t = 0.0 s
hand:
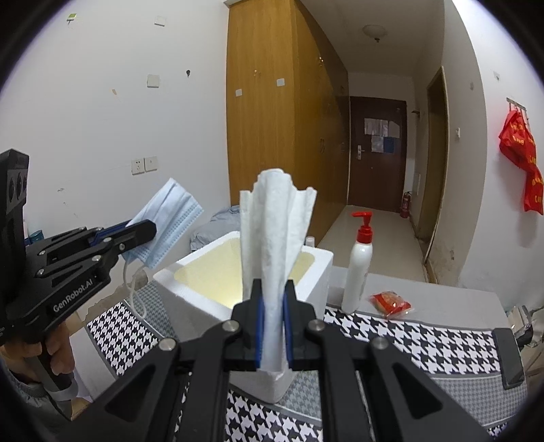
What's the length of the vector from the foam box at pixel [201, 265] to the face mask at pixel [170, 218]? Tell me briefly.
12.3 centimeters or so.

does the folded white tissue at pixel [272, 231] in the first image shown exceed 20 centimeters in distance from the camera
no

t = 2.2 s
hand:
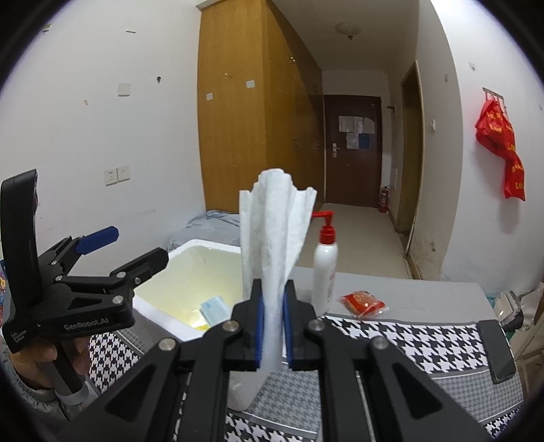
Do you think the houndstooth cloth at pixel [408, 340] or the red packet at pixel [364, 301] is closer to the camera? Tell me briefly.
The houndstooth cloth.

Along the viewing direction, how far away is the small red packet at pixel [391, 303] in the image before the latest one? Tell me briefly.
Roughly 35.0 centimeters from the viewpoint.

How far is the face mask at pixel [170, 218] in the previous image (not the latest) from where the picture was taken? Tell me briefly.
Roughly 17.8 centimeters.

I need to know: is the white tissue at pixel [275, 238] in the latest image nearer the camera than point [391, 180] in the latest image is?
yes

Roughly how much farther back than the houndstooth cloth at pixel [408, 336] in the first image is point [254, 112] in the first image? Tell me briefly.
106.3 centimeters.

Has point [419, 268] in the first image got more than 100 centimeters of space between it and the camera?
yes

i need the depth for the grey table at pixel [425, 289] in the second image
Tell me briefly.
38.9 centimeters or so.

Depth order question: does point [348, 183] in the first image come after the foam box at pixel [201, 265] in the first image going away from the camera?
yes

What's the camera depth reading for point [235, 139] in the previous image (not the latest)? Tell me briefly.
Point [235, 139] in the previous image (not the latest) sits about 151.4 centimeters away.

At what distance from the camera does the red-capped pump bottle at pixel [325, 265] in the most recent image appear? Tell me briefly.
That's 33.1 centimeters.

